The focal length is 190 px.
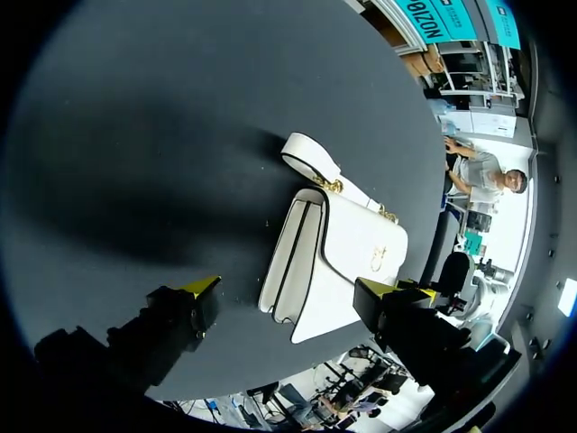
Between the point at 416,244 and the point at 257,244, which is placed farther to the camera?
the point at 416,244

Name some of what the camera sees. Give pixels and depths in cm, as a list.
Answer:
- bag [346,253]: 16.0 cm

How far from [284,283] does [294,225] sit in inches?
2.16

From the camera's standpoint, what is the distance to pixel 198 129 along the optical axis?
0.411 feet

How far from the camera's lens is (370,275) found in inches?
7.46

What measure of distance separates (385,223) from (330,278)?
0.106m

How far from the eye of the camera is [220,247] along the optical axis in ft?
0.508

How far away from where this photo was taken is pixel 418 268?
522 mm

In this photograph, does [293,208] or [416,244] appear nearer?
[293,208]

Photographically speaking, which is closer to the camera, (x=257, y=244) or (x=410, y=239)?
(x=257, y=244)

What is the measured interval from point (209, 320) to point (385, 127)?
32.9 centimetres

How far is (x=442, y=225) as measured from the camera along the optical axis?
84.2 cm

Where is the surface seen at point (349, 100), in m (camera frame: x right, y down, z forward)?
(0.078, -0.146, 0.204)

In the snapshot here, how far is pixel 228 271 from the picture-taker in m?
0.163

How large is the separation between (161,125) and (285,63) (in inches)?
5.20

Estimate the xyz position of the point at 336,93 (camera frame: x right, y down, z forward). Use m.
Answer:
(0.058, -0.146, 0.190)

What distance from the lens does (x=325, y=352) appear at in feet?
0.975

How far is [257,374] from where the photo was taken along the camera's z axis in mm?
213
